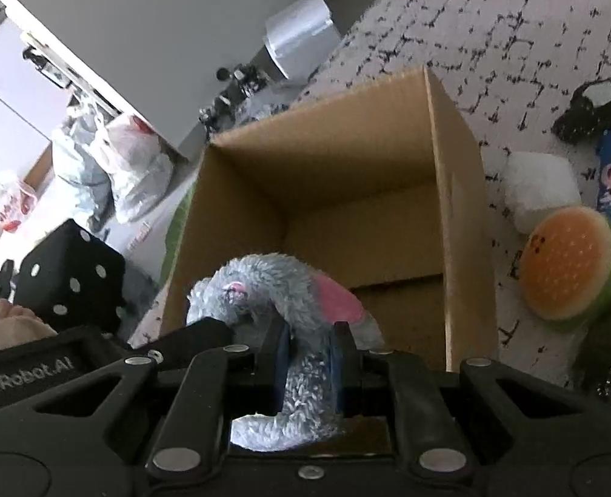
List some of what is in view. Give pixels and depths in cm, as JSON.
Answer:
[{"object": "black dice cushion", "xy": [74, 276], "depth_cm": 104.2}, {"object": "black plush", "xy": [598, 115], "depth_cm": 22.2}, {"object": "plush toy", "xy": [280, 287], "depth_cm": 15.0}, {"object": "box", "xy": [359, 159], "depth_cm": 27.7}, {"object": "white soft block", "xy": [537, 187], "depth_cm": 22.1}, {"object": "burger-shaped plush", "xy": [570, 269], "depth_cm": 18.9}]

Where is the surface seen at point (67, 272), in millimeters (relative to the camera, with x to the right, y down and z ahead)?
(-597, 68, 1027)

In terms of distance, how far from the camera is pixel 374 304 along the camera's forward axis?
0.268 m

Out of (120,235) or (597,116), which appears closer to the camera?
(597,116)

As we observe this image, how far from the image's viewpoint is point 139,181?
125.9 cm

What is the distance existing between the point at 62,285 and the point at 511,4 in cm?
107.6

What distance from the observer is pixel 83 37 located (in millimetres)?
985

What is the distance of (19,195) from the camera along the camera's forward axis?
1.907m

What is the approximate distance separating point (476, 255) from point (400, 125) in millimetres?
93

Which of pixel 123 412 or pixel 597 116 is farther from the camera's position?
pixel 597 116

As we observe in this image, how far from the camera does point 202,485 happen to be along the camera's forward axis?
0.173 feet

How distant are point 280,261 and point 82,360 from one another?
76mm

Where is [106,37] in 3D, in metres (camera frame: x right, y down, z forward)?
(-0.533, -0.550, 1.026)

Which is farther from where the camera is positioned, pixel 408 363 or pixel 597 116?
pixel 597 116

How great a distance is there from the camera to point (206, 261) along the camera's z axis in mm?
266

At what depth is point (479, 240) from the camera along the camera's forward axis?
0.205 metres

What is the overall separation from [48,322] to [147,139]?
0.594 meters

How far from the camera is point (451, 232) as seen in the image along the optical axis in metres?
0.166
